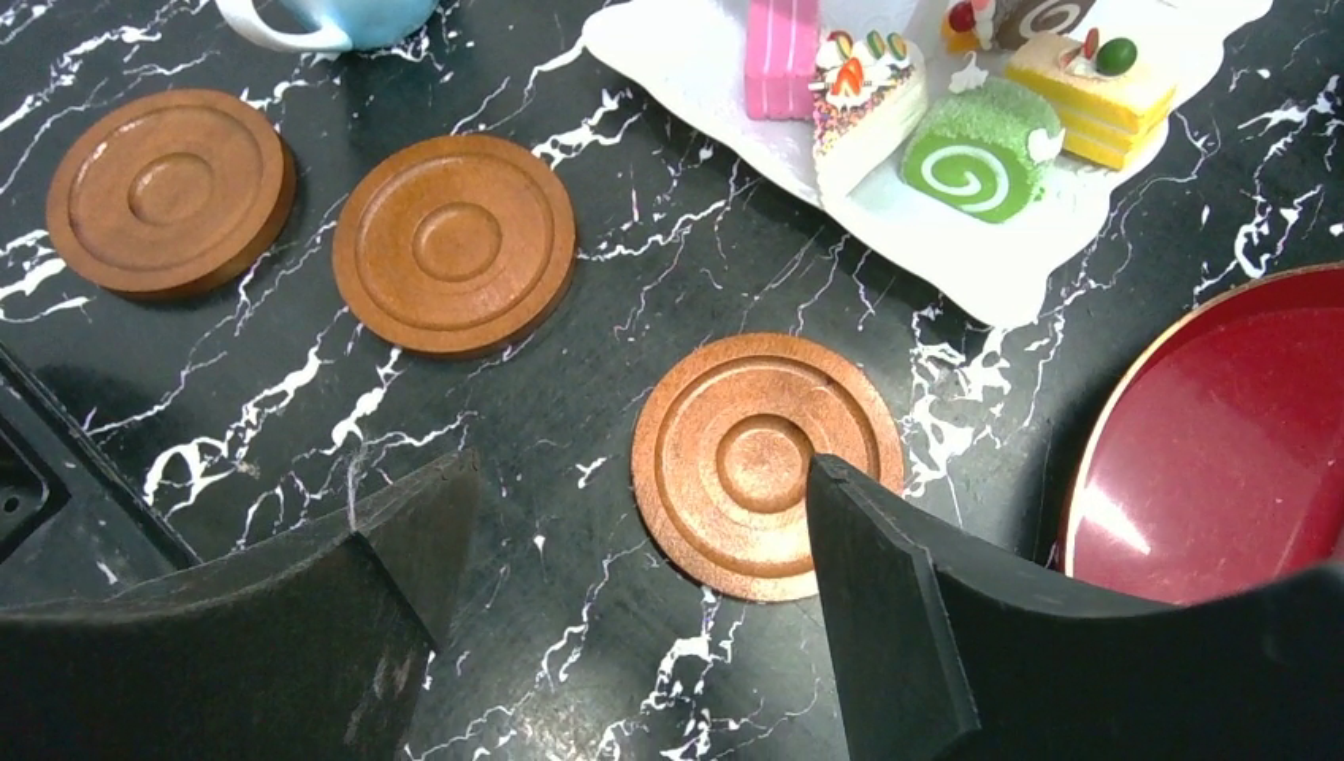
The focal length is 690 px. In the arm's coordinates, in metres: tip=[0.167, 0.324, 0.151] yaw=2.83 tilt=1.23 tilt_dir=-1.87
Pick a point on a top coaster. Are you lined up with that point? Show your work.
Top coaster: pixel (455, 230)
Spot straight below the gripper: (664, 544)
Error right in the picture ≈ -0.094 m
Error up in the picture ≈ 0.142 m
Picture right, in the arm's axes = (cos(yaw), sin(yaw)) = (cos(2.83), sin(2.83)) = (-0.952, 0.307)
Picture up, in the arm's axes = (-sin(yaw), cos(yaw)) = (-0.307, -0.952)
Move = error right × picture right + error up × picture up = -0.094 × (-0.952, 0.307) + 0.142 × (-0.307, -0.952) = (0.046, -0.164) m
New position = tip + move = (0.167, 0.324) + (0.046, -0.164) = (0.213, 0.160) m
Length of the move = √(0.046² + (-0.164)²) = 0.170 m
Lined up (within 0.02 m)? 0.170 ≥ 0.02, so no
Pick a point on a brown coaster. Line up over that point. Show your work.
Brown coaster: pixel (763, 400)
Spot straight below the gripper: (664, 544)
Error right in the picture ≈ 0.041 m
Error up in the picture ≈ 0.058 m
Picture right, in the arm's axes = (cos(yaw), sin(yaw)) = (cos(2.83), sin(2.83)) = (-0.952, 0.307)
Picture up, in the arm's axes = (-sin(yaw), cos(yaw)) = (-0.307, -0.952)
Move = error right × picture right + error up × picture up = 0.041 × (-0.952, 0.307) + 0.058 × (-0.307, -0.952) = (-0.057, -0.043) m
New position = tip + move = (0.167, 0.324) + (-0.057, -0.043) = (0.110, 0.281) m
Length of the move = √((-0.057)² + (-0.043)²) = 0.071 m
Lined up already (within 0.02 m)? 0.071 ≥ 0.02, so no
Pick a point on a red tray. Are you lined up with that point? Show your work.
Red tray: pixel (1206, 506)
Spot straight below the gripper: (664, 544)
Error right in the picture ≈ 0.220 m
Error up in the picture ≈ 0.012 m
Picture right, in the arm's axes = (cos(yaw), sin(yaw)) = (cos(2.83), sin(2.83)) = (-0.952, 0.307)
Picture up, in the arm's axes = (-sin(yaw), cos(yaw)) = (-0.307, -0.952)
Move = error right × picture right + error up × picture up = 0.220 × (-0.952, 0.307) + 0.012 × (-0.307, -0.952) = (-0.213, 0.056) m
New position = tip + move = (0.167, 0.324) + (-0.213, 0.056) = (-0.046, 0.380) m
Length of the move = √((-0.213)² + 0.056²) = 0.220 m
Lined up (within 0.02 m)? 0.220 ≥ 0.02, so no
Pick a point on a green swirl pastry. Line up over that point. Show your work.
Green swirl pastry: pixel (986, 141)
Spot straight below the gripper: (664, 544)
Error right in the picture ≈ 0.135 m
Error up in the picture ≈ 0.155 m
Picture right, in the arm's axes = (cos(yaw), sin(yaw)) = (cos(2.83), sin(2.83)) = (-0.952, 0.307)
Picture up, in the arm's axes = (-sin(yaw), cos(yaw)) = (-0.307, -0.952)
Move = error right × picture right + error up × picture up = 0.135 × (-0.952, 0.307) + 0.155 × (-0.307, -0.952) = (-0.176, -0.106) m
New position = tip + move = (0.167, 0.324) + (-0.176, -0.106) = (-0.009, 0.218) m
Length of the move = √((-0.176)² + (-0.106)²) = 0.205 m
Lined up already (within 0.02 m)? 0.205 ≥ 0.02, so no
